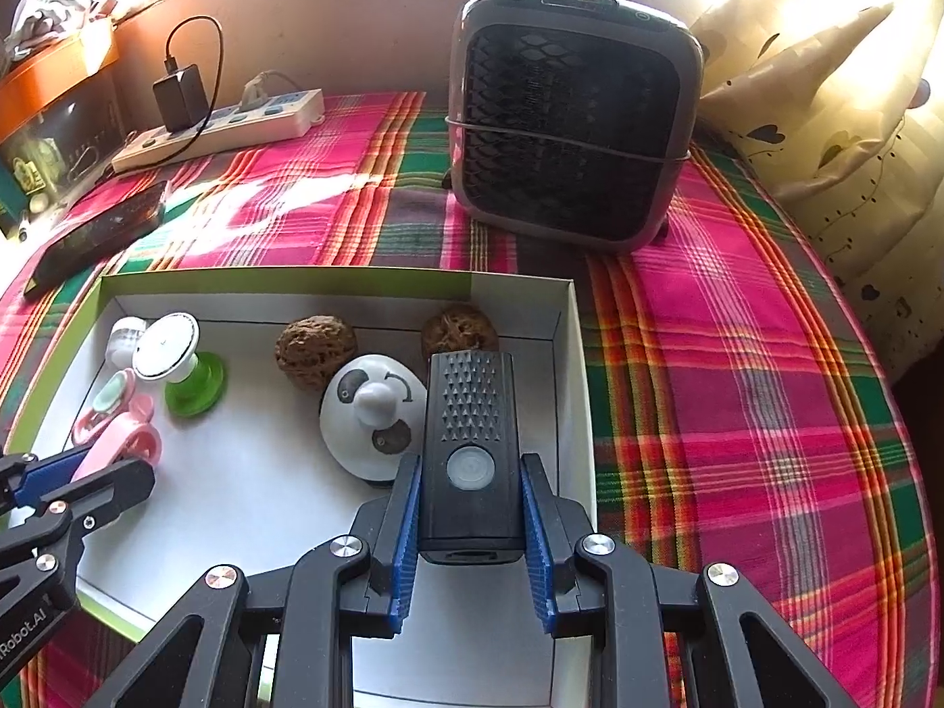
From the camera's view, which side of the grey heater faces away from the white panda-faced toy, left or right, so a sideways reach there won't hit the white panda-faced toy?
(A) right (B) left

(A) right

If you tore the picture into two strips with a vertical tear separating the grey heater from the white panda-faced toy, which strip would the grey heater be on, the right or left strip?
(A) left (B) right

(B) right

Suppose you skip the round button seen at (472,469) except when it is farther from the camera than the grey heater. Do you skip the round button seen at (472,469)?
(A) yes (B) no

(A) yes

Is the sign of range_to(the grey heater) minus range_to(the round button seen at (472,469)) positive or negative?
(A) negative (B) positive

(B) positive

